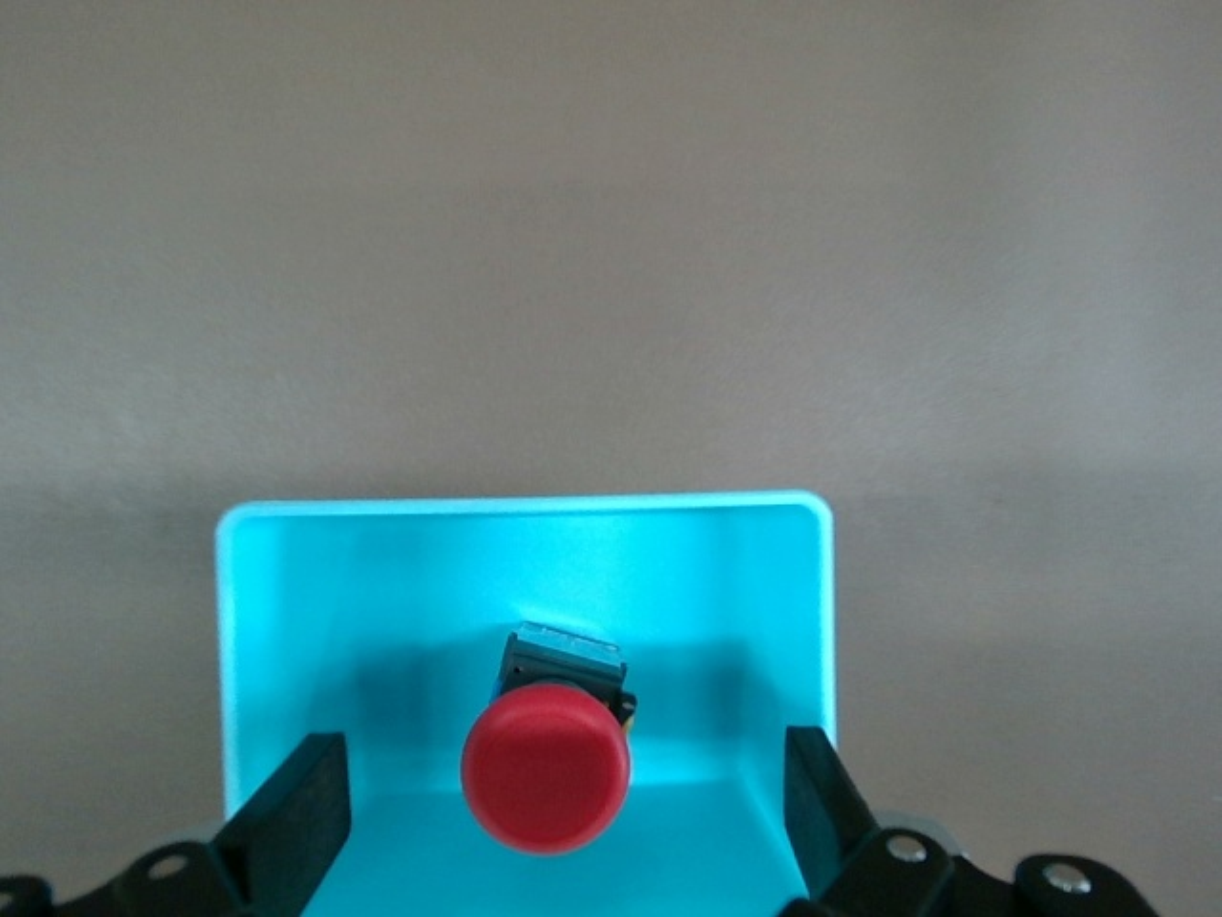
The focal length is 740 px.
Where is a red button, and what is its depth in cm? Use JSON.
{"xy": [545, 755], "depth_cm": 16.1}
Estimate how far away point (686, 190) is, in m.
0.243
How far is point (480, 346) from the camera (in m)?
0.241
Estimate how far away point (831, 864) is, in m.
0.115
